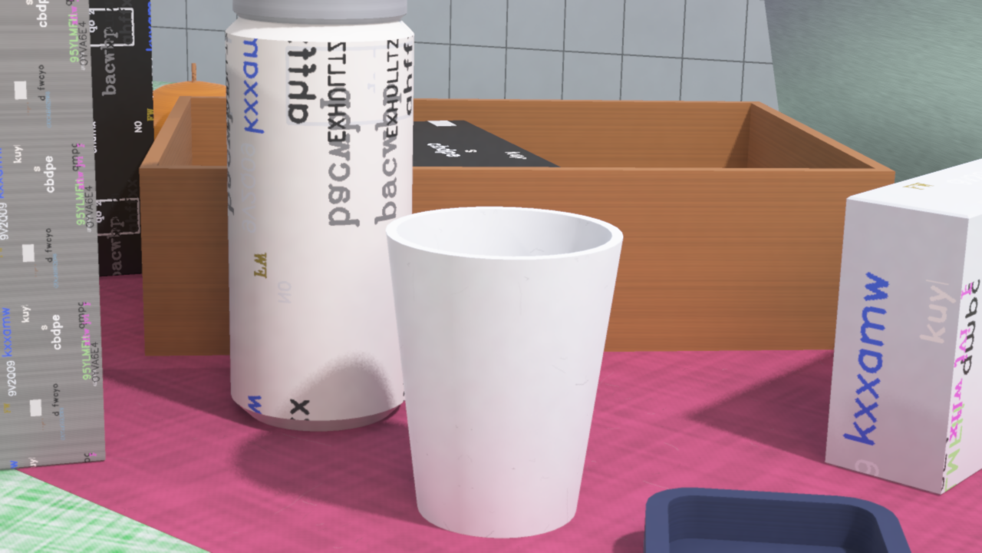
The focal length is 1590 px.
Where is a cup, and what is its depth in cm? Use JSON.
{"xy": [500, 359], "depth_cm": 44.2}
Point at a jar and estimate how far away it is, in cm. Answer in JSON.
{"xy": [316, 206], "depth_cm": 52.1}
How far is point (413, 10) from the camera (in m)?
1.332
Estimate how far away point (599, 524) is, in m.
0.475
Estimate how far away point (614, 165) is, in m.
0.828
